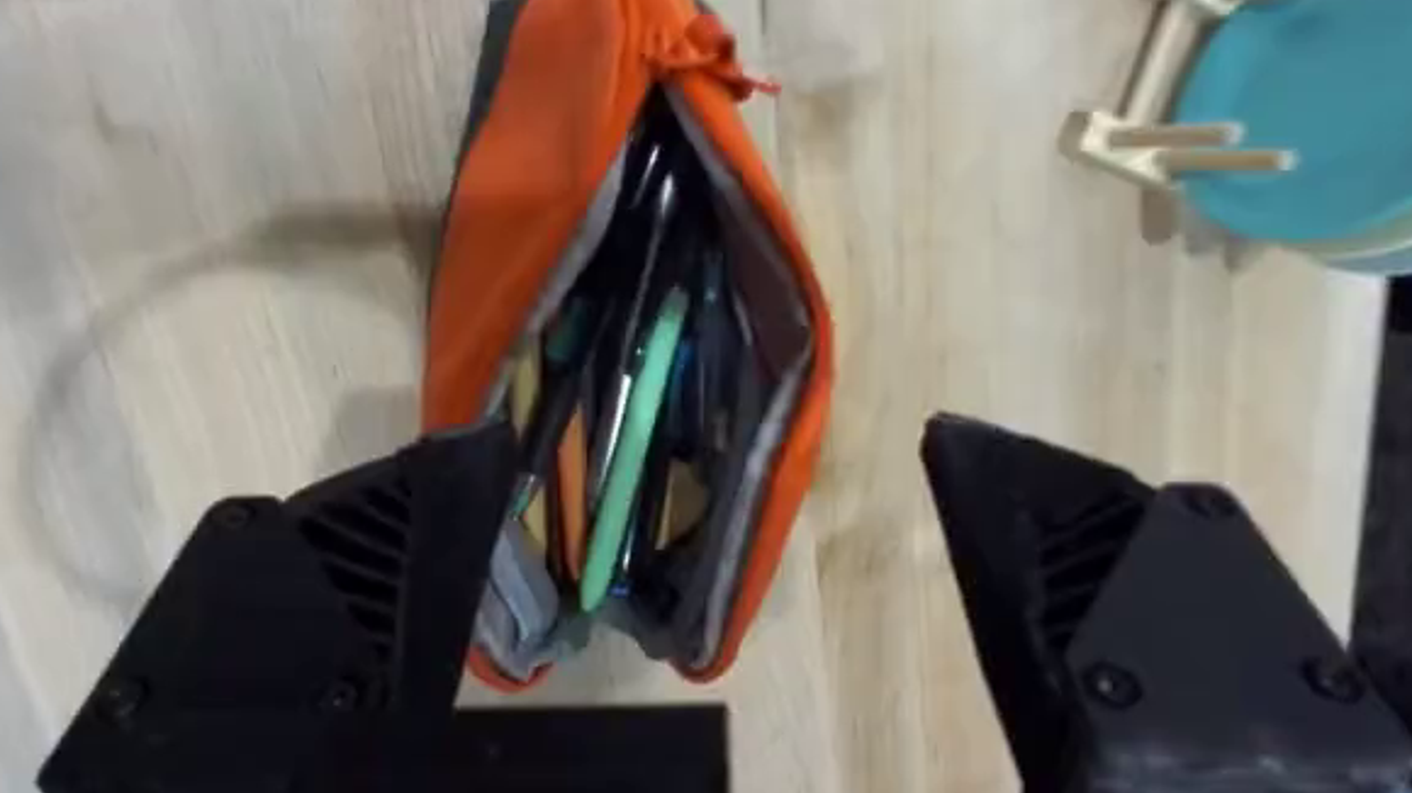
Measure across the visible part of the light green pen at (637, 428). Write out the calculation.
Actual span: about 11.4 cm
Edges: (586, 608), (677, 288)
Span in the image = sqrt((677 - 586)^2 + (608 - 288)^2) = 333 px
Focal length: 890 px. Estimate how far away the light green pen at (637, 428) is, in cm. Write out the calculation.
Distance from the camera = focal length * actual span / span in the image = 890 * 11.4 / 333 = 30.5 cm
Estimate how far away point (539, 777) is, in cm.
10.7
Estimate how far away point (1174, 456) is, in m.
0.42
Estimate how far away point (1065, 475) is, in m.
0.14
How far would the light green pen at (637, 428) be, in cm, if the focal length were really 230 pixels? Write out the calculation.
Distance from the camera = focal length * actual span / span in the image = 230 * 11.4 / 333 = 7.9 cm
